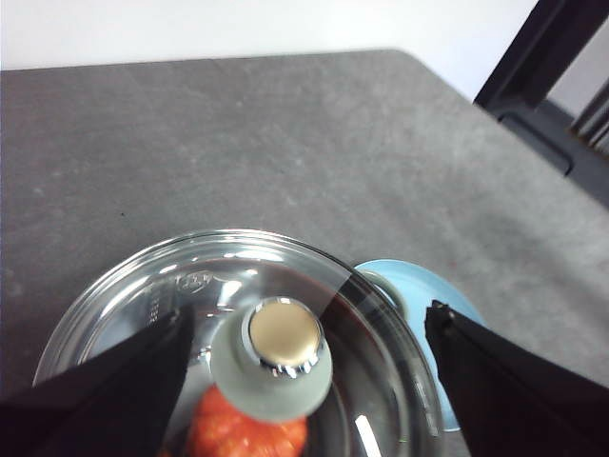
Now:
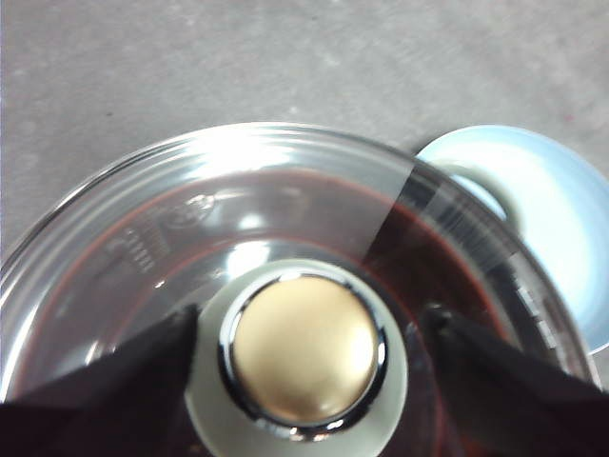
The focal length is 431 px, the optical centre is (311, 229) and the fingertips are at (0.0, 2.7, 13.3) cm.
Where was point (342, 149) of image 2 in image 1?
[303, 254]
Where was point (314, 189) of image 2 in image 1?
[280, 276]
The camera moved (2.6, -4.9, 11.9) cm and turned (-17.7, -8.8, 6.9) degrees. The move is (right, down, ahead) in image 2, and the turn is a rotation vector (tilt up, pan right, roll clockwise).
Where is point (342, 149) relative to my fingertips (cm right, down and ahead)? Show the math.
In image 1: (303, 254)
Lens distortion: small
With the camera's turn undone = (303, 254) rotated by (17.7, 8.8, -6.9) degrees = (366, 115)
Disparity in y = 115 - 149 = -34 px
Pixels from centre = 115 - 229 = -114 px
Depth = (focal length * move down - pixels from centre * move ahead) / disparity = (431 * (-4.9) - (-114) * 11.9) / (-34) = (-2111.9 - (-1356.6)) / (-34) = -755.3 / (-34) = 22.2 cm
Right of the camera = (x - centre x) * depth / focal length = (342 - 311) * 22.2 / 431 = 1.6 cm
Down from the camera = (y - centre y) * depth / focal length = (149 - 229) * 22.2 / 431 = -4.1 cm
Offset = (right, down, depth) - fingertips = (1.6, -4.1, 22.2) - (0.0, 2.7, 13.3) = (1.6, -6.8, 8.9) cm
Between the fingers? no
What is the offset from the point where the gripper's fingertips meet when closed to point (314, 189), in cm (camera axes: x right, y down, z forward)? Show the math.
In image 1: (280, 276)
Lens distortion: small
With the camera's turn undone = (280, 276) rotated by (17.7, 8.8, -6.9) degrees = (345, 141)
Disparity in y = 141 - 189 = -48 px
Pixels from centre = 141 - 229 = -88 px
Depth = (focal length * move down - pixels from centre * move ahead) / disparity = (431 * (-4.9) - (-88) * 11.9) / (-48) = (-2111.9 - (-1047.2)) / (-48) = -1064.7 / (-48) = 22.2 cm
Right of the camera = (x - centre x) * depth / focal length = (314 - 311) * 22.2 / 431 = 0.2 cm
Down from the camera = (y - centre y) * depth / focal length = (189 - 229) * 22.2 / 431 = -2.1 cm
Offset = (right, down, depth) - fingertips = (0.2, -2.1, 22.2) - (0.0, 2.7, 13.3) = (0.2, -4.8, 8.9) cm
Between the fingers? no
